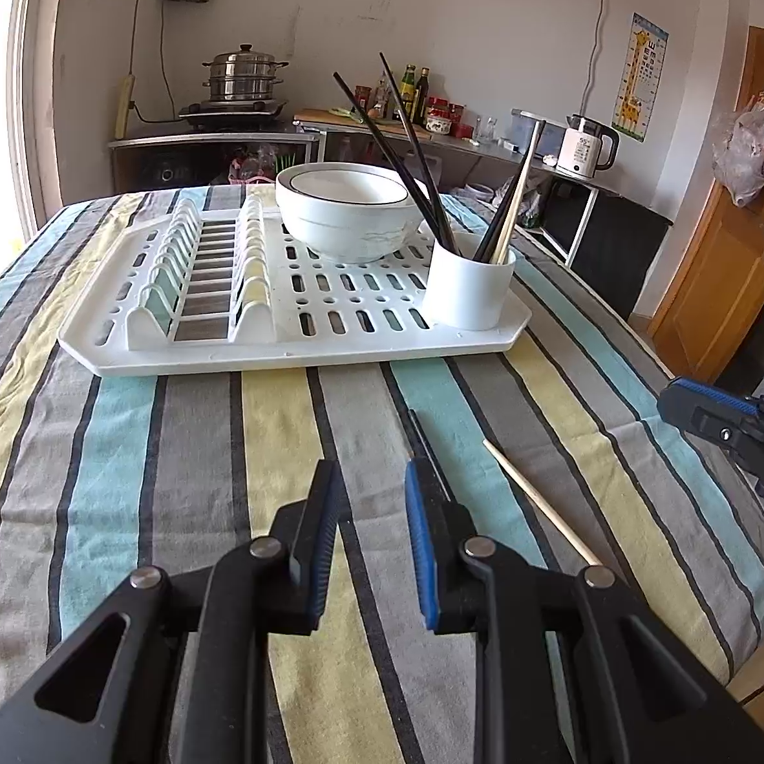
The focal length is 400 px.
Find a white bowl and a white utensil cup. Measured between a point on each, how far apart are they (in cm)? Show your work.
White bowl: pixel (348, 211), depth ≈ 31.3 cm
White utensil cup: pixel (466, 293), depth ≈ 29.6 cm
Gap in the image plane ≈ 11.7 cm
Depth gap = 31.3 - 29.6 = 1.7 cm
Total distance = √(gap in the image plane² + depth gap²) = √(11.7² + 1.7²) = 11.8 cm
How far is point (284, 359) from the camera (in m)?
0.252
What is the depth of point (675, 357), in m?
1.528
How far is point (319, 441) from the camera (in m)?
0.227
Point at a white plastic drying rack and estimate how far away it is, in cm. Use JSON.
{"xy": [190, 293], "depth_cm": 31.2}
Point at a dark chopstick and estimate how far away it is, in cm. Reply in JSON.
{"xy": [434, 196], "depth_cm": 27.8}
